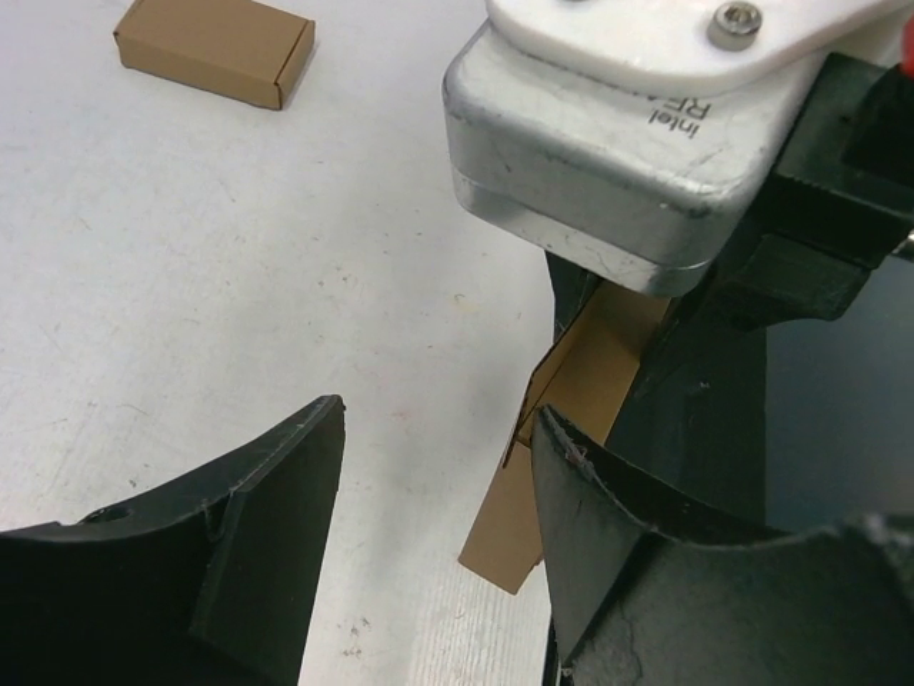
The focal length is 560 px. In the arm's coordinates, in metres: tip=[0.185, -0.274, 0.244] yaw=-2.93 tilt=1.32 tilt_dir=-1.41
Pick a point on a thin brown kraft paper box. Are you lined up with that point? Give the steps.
Thin brown kraft paper box: pixel (586, 378)
Where the gripper would land, going straight down: (435, 414)
Error right in the picture ≈ 0.053 m
Error up in the picture ≈ 0.022 m
Picture right, in the arm's axes = (cos(yaw), sin(yaw)) = (cos(-2.93), sin(-2.93)) = (-0.978, -0.210)
Picture up, in the arm's axes = (-sin(yaw), cos(yaw)) = (0.210, -0.978)
Move = error right * picture right + error up * picture up = 0.053 * (-0.978, -0.210) + 0.022 * (0.210, -0.978) = (-0.047, -0.033) m
New position = tip + move = (0.185, -0.274) + (-0.047, -0.033) = (0.138, -0.307) m
Length of the move = sqrt((-0.047)^2 + (-0.033)^2) = 0.057 m
Lined up (within 0.02 m)? 0.057 >= 0.02, so no
